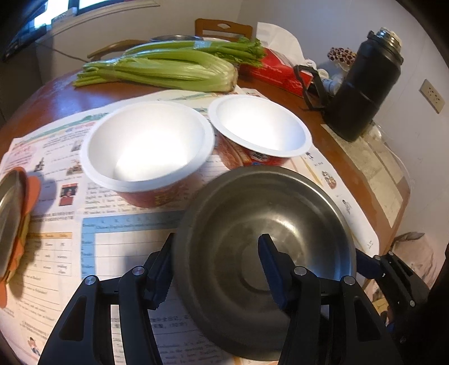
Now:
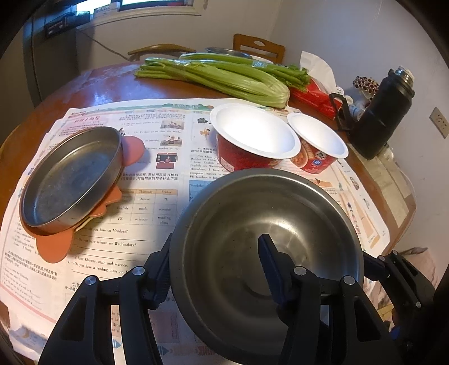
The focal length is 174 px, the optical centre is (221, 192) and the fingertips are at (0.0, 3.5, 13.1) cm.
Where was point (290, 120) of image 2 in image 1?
[214, 107]
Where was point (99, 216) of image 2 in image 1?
[15, 269]
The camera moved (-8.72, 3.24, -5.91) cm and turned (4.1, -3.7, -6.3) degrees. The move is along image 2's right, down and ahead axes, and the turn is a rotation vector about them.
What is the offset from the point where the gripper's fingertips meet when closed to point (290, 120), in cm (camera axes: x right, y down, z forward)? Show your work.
Match in image 1: (214, 107)
Lens distortion: too large to triangulate
Depth by eye ≈ 22.0 cm
Right of the camera ≈ 9.8 cm
Down from the camera ≈ -10.3 cm
Offset = (right, down, depth) - fingertips = (9.8, -10.3, 22.0) - (0.0, 3.5, 13.1) = (9.8, -13.8, 8.9) cm
Would closing now pinch that exact spot? no
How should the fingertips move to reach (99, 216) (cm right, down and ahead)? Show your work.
Match in image 1: (15, 269)
Lens distortion: too large to triangulate
Depth by eye ≈ 11.5 cm
Right of the camera ≈ -10.0 cm
Down from the camera ≈ 1.9 cm
Offset = (right, down, depth) - fingertips = (-10.0, 1.9, 11.5) - (0.0, 3.5, 13.1) = (-10.0, -1.6, -1.6) cm
Would closing now pinch that exact spot? no
